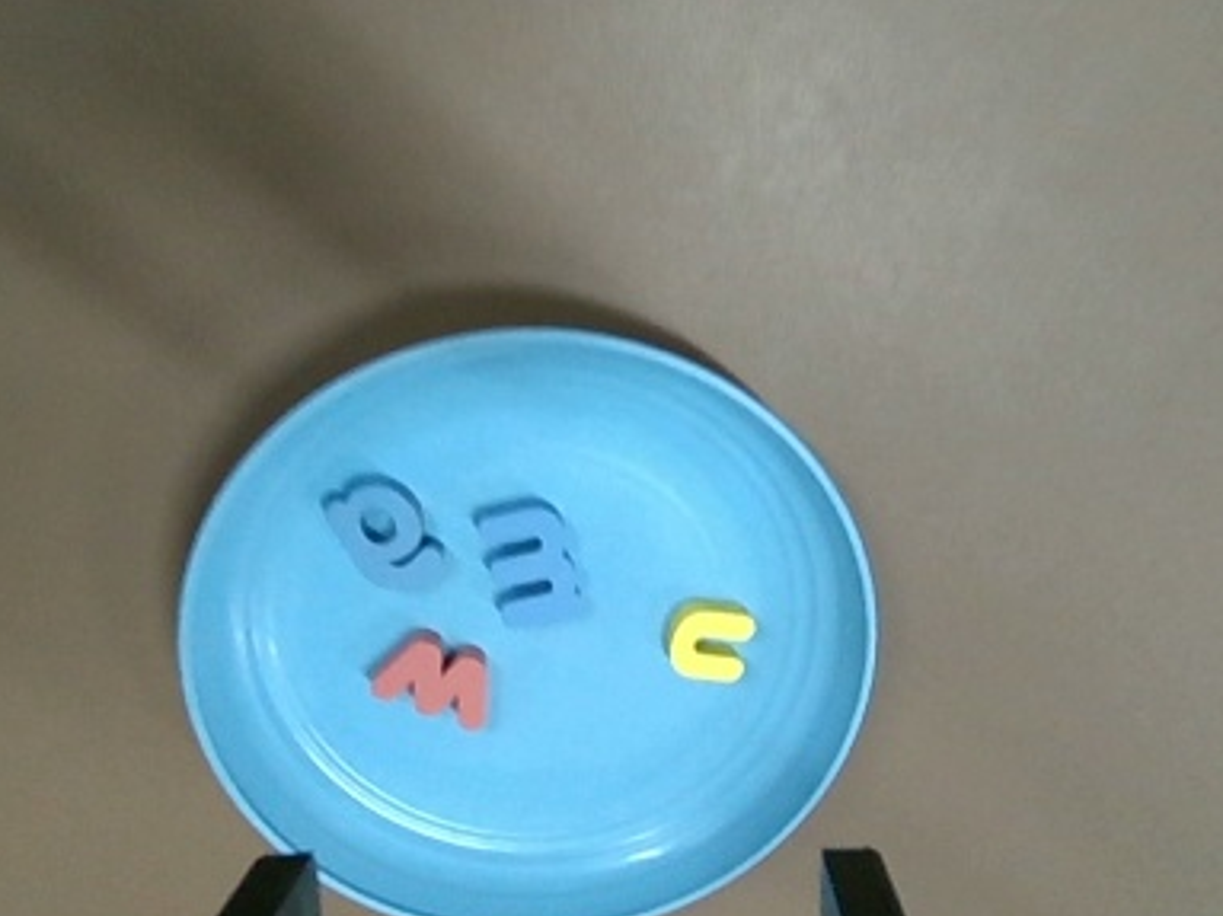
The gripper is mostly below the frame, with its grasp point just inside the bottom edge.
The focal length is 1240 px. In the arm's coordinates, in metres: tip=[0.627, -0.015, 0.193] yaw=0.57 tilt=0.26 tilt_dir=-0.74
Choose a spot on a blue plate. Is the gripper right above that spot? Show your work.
Blue plate: at (528, 630)
Going straight down, the gripper lands at: (556, 414)
Error right in the picture ≈ -0.011 m
Error up in the picture ≈ -0.067 m
Picture right, in the arm's axes = (cos(yaw), sin(yaw)) = (cos(0.57), sin(0.57)) = (0.842, 0.540)
Picture up, in the arm's axes = (-sin(yaw), cos(yaw)) = (-0.540, 0.842)
Move = error right × picture right + error up × picture up = -0.011 × (0.842, 0.540) + (-0.067) × (-0.540, 0.842) = (0.027, -0.062) m
Goal = tip + move = (0.627, -0.015) + (0.027, -0.062) = (0.654, -0.077) m
Length of the move = √(0.027² + (-0.062)²) = 0.068 m
Lined up (within 0.02 m)? 0.068 ≥ 0.02, so no
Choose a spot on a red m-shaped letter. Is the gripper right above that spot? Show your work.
Red m-shaped letter: at (442, 678)
Going straight down, the gripper lands at: (556, 414)
Error right in the picture ≈ -0.036 m
Error up in the picture ≈ -0.079 m
Picture right, in the arm's axes = (cos(yaw), sin(yaw)) = (cos(0.57), sin(0.57)) = (0.842, 0.540)
Picture up, in the arm's axes = (-sin(yaw), cos(yaw)) = (-0.540, 0.842)
Move = error right × picture right + error up × picture up = -0.036 × (0.842, 0.540) + (-0.079) × (-0.540, 0.842) = (0.012, -0.086) m
Goal = tip + move = (0.627, -0.015) + (0.012, -0.086) = (0.639, -0.101) m
Length of the move = √(0.012² + (-0.086)²) = 0.087 m
Lined up (within 0.02 m)? 0.087 ≥ 0.02, so no
